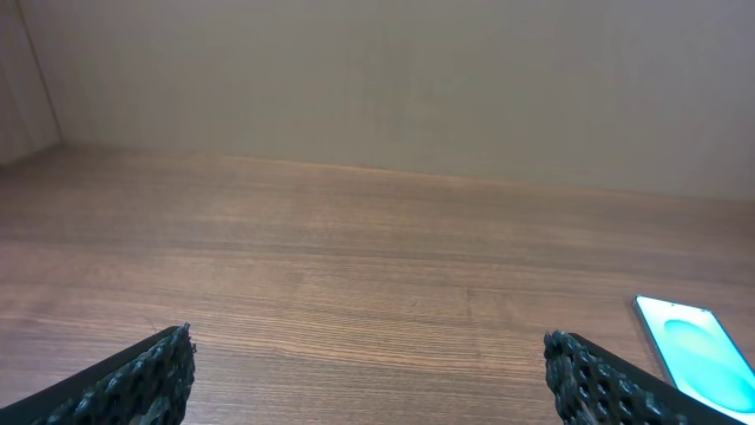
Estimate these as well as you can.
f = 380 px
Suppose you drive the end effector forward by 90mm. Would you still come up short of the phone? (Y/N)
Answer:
Y.
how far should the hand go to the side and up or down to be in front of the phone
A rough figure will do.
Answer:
Right: 269mm, then down: 178mm.
